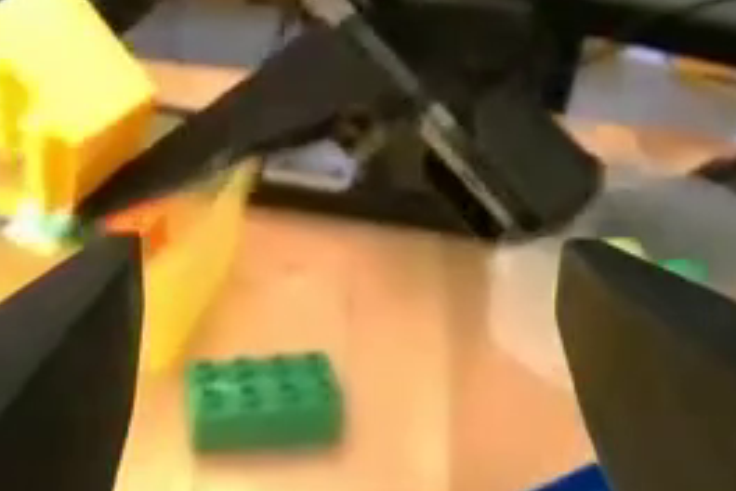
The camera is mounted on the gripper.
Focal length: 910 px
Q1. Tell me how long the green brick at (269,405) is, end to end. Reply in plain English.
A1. 63 millimeters.

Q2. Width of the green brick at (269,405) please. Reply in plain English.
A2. Looks like 36 millimeters.

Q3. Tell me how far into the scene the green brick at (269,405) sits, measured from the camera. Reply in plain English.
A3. The green brick at (269,405) sits about 366 millimeters away.

